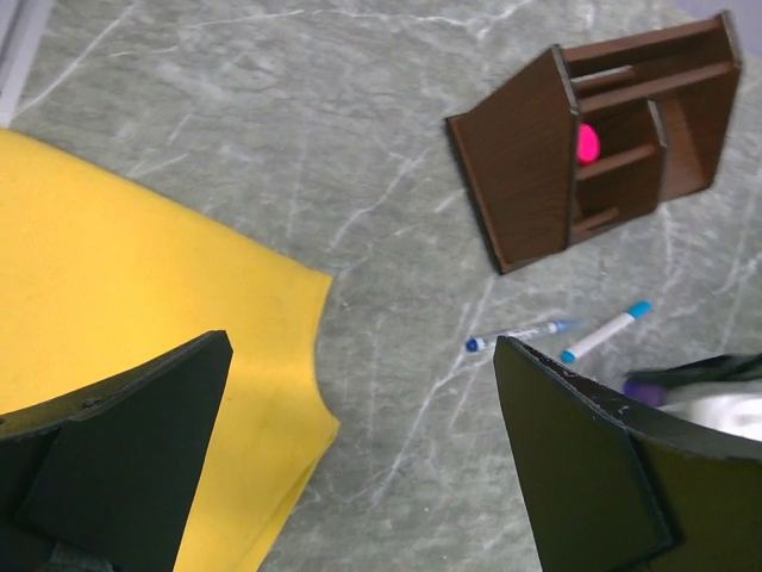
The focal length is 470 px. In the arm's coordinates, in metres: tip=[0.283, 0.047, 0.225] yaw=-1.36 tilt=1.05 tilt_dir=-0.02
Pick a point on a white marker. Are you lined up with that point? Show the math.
White marker: at (641, 309)
Where the gripper would land if it went straight down: (276, 345)
Gap right in the image ≈ 0.371 m
Gap up in the image ≈ 0.040 m
Image right, in the arm's axes = (cos(yaw), sin(yaw)) = (cos(-1.36), sin(-1.36)) = (0.209, -0.978)
Image up, in the arm's axes = (-sin(yaw), cos(yaw)) = (0.978, 0.209)
Move = gap right × image right + gap up × image up = 0.371 × (0.209, -0.978) + 0.040 × (0.978, 0.209) = (0.117, -0.354) m
Target = tip + move = (0.283, 0.047) + (0.117, -0.354) = (0.400, -0.307) m
Length of the move = √(0.117² + (-0.354)²) = 0.373 m
Lined up (within 0.02 m)? 0.373 ≥ 0.02, so no
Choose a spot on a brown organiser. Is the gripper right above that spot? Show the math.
Brown organiser: at (655, 92)
Where the gripper would land if it went straight down: (276, 345)
Gap right in the image ≈ 0.246 m
Gap up in the image ≈ 0.181 m
Image right, in the arm's axes = (cos(yaw), sin(yaw)) = (cos(-1.36), sin(-1.36)) = (0.209, -0.978)
Image up, in the arm's axes = (-sin(yaw), cos(yaw)) = (0.978, 0.209)
Move = gap right × image right + gap up × image up = 0.246 × (0.209, -0.978) + 0.181 × (0.978, 0.209) = (0.228, -0.203) m
Target = tip + move = (0.283, 0.047) + (0.228, -0.203) = (0.511, -0.156) m
Length of the move = √(0.228² + (-0.203)²) = 0.305 m
Lined up (within 0.02 m)? 0.305 ≥ 0.02, so no
